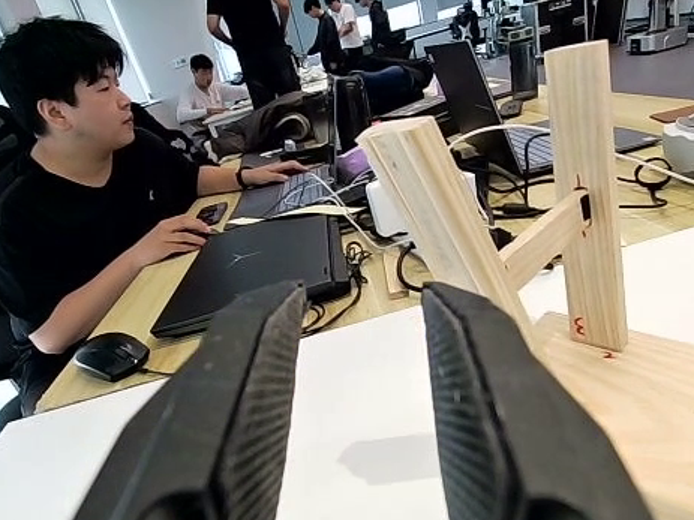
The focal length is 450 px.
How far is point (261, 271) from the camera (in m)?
0.658
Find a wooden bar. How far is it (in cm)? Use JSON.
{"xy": [579, 68], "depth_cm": 24.7}
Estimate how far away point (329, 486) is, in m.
0.322
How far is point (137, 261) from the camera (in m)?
0.879
